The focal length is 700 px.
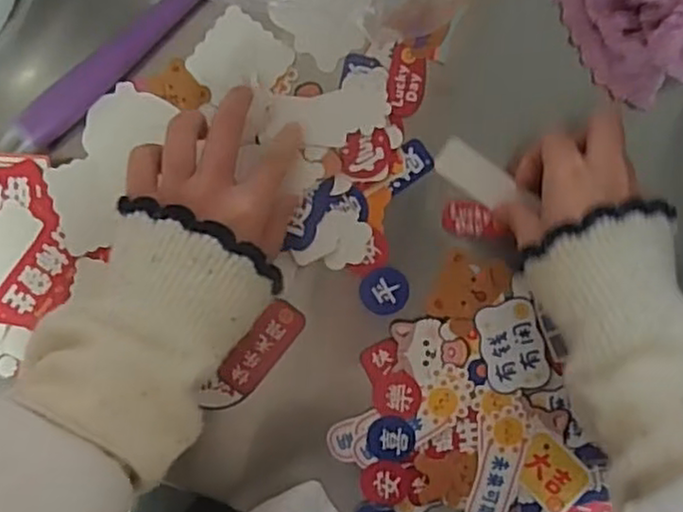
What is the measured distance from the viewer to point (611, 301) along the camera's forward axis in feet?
1.02

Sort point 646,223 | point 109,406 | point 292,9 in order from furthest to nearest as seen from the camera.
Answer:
point 292,9
point 646,223
point 109,406

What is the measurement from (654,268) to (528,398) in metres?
0.13

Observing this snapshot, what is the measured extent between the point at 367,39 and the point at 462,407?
0.23 meters

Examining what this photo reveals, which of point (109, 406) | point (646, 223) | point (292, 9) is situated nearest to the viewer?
point (109, 406)

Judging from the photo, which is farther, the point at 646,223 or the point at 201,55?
the point at 201,55

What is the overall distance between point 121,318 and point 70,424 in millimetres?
57

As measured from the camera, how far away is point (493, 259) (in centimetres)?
41.8

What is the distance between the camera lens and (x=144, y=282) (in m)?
0.33

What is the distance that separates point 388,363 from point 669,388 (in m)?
0.17

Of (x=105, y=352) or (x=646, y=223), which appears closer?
(x=105, y=352)

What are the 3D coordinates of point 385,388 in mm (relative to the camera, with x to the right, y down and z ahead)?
(27, 81, 424)

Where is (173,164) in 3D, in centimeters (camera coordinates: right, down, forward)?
(-8.3, -4.5, 34.7)

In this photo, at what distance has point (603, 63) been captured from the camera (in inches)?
15.91

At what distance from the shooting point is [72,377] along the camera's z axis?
294 mm

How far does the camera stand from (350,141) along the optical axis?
0.41 metres

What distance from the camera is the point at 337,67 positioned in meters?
0.41

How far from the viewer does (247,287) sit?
34.2 cm

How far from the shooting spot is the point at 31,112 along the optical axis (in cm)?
40.8

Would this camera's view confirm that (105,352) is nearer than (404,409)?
Yes

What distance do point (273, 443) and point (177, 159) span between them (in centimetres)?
30.9

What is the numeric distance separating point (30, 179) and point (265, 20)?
0.17 meters

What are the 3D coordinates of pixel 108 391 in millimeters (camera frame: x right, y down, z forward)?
(-97, 56, 290)
